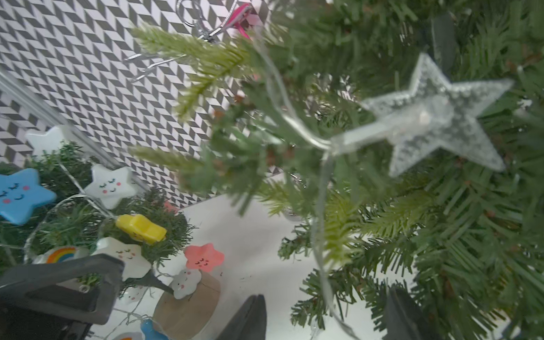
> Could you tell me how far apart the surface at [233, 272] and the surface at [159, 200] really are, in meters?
0.184 m
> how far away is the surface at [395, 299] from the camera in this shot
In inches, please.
Close to 2.9 in.
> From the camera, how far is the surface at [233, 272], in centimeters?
Roughly 45.2 cm from the viewpoint.
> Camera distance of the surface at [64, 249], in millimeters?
The surface at [64, 249] sits about 305 mm away.
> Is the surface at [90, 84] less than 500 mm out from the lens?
No.
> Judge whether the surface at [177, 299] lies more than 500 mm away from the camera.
No.
